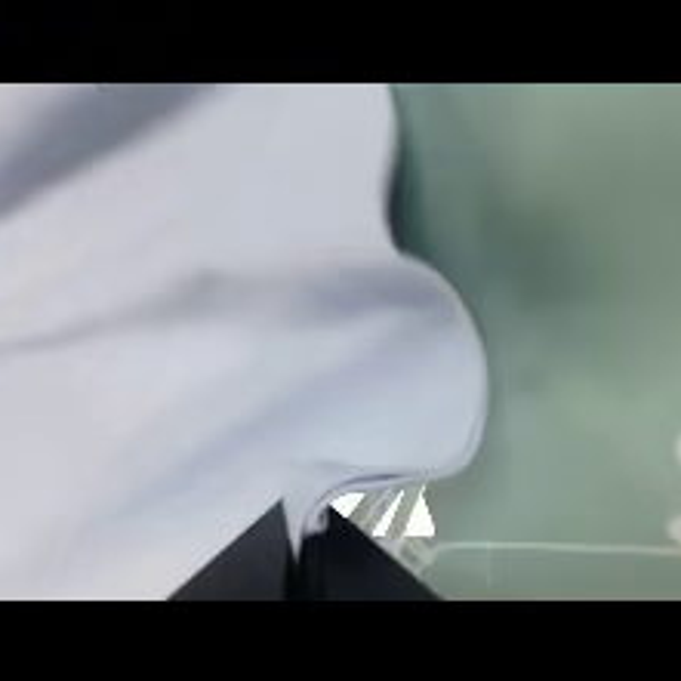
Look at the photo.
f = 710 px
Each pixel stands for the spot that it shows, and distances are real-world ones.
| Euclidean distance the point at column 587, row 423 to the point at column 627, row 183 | 6.0 centimeters |
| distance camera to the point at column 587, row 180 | 15.4 centimeters |
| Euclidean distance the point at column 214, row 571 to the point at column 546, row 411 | 9.4 centimeters |
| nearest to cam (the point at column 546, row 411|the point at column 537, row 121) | The point at column 537, row 121 |
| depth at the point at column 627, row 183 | 15.0 centimeters |
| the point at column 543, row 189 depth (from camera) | 16.1 centimeters |
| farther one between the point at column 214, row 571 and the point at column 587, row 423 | The point at column 587, row 423 |
